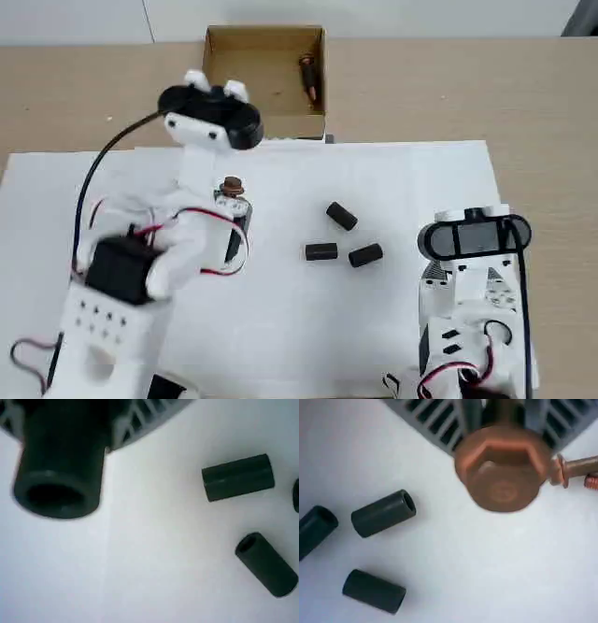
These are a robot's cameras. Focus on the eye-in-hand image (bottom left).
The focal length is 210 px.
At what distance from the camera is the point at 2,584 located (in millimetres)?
221
